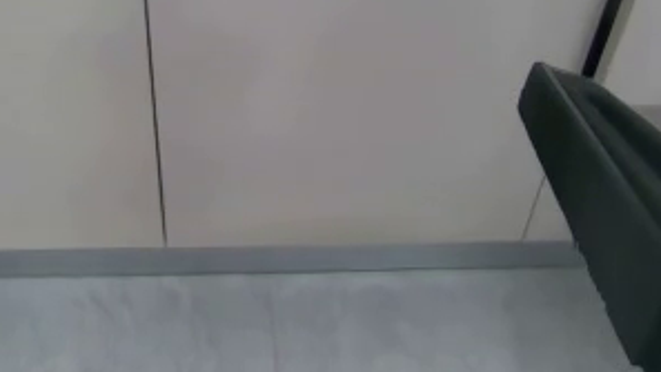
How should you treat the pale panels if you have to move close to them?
Approach slowly and avoid scraping them.

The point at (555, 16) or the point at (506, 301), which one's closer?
the point at (555, 16)

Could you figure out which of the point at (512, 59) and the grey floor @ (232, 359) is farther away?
the grey floor @ (232, 359)

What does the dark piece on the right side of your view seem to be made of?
It looks like it's made of dark plastic or a similar smooth material.

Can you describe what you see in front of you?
I see pale, flat panels with thin dark seams between them, meeting a grey floor along a grey strip. A dark, angular piece, probably part of my gripper, reaches in from the right. No loose objects are lying on the floor in view.

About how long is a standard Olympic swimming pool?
50 metres

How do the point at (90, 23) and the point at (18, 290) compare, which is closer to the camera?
the point at (90, 23)

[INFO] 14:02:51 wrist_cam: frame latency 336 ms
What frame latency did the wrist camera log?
The logged frame latency was 336 ms.

